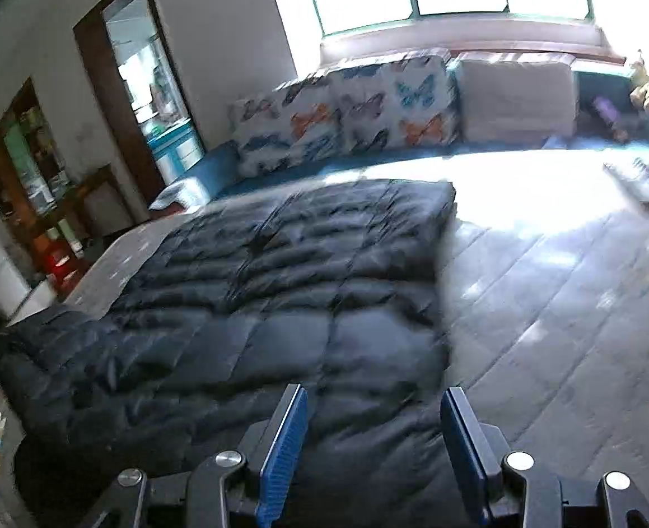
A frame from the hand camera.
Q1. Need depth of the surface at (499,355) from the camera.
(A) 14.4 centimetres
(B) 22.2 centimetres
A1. (B)

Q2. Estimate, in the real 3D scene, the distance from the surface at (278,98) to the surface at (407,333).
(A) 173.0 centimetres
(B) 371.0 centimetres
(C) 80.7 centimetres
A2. (A)

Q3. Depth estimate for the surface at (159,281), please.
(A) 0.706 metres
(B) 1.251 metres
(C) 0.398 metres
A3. (C)

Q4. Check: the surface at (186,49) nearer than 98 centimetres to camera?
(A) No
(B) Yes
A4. (A)

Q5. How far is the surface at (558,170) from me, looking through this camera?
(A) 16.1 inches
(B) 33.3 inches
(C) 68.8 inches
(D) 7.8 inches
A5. (A)

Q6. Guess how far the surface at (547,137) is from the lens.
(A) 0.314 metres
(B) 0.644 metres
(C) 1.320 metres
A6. (C)

